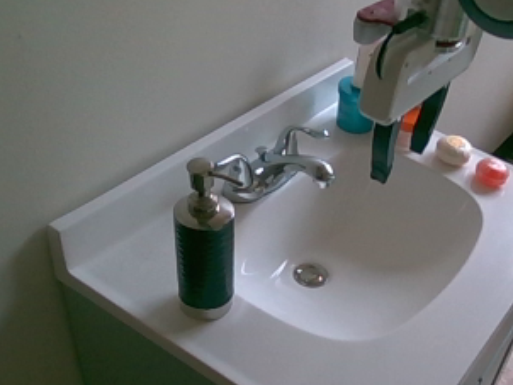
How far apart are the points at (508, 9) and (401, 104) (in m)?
0.18
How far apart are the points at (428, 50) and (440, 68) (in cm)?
5.4
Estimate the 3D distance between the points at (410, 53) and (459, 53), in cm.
12.5
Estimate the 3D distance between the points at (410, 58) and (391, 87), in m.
0.03
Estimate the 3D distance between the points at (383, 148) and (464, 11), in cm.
20.7
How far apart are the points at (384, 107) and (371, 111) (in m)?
0.02
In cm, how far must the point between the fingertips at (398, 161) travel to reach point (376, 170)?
4.8
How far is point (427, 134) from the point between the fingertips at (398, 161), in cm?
4.9
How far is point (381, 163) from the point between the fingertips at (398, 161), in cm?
5.5
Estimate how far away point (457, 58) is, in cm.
73.6
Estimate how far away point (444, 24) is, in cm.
63.9
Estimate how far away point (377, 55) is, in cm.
61.7
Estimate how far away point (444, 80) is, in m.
0.73
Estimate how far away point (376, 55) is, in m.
0.63
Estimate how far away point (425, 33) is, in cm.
64.6
